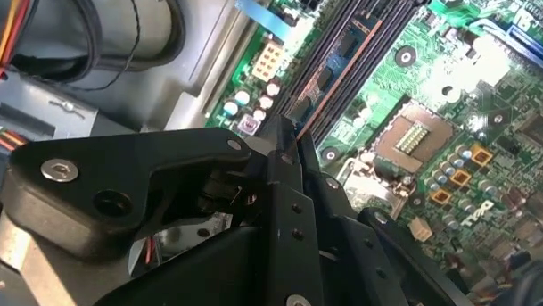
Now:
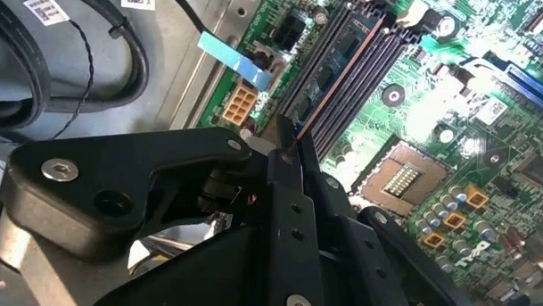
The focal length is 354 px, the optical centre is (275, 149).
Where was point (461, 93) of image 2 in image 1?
[467, 55]
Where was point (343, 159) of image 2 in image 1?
[359, 116]
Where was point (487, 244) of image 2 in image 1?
[491, 204]
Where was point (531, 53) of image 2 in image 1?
[532, 17]
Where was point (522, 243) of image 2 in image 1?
[524, 200]
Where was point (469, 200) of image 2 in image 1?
[474, 157]
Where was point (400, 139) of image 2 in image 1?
[411, 98]
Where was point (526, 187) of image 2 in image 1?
[527, 147]
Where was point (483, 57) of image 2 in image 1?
[487, 18]
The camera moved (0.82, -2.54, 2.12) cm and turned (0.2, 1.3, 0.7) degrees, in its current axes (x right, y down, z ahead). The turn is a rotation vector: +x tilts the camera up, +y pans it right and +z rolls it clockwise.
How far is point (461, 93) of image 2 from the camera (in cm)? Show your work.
Same point in image 1: (467, 55)
Lens distortion: small
With the camera's turn undone = (467, 55) rotated by (-0.2, -1.3, -0.7) degrees = (455, 55)
Shift in y = 55 - 93 = -38 px
Pixels from centre = 55 - 149 = -94 px
Depth = (focal length · move down - pixels from centre · move ahead) / shift = (354 · (-2.54) - (-94) · 2.12) / (-38) = (-899.16 - (-199.28)) / (-38) = -699.88 / (-38) = 18.4 cm
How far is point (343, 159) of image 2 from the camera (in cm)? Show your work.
Same point in image 1: (359, 116)
Lens distortion: small
With the camera's turn undone = (359, 116) rotated by (-0.2, -1.3, -0.7) degrees = (350, 116)
Shift in y = 116 - 159 = -43 px
Pixels from centre = 116 - 149 = -33 px
Depth = (focal length · move down - pixels from centre · move ahead) / shift = (354 · (-2.54) - (-33) · 2.12) / (-43) = (-899.16 - (-69.96)) / (-43) = -829.2 / (-43) = 19.3 cm
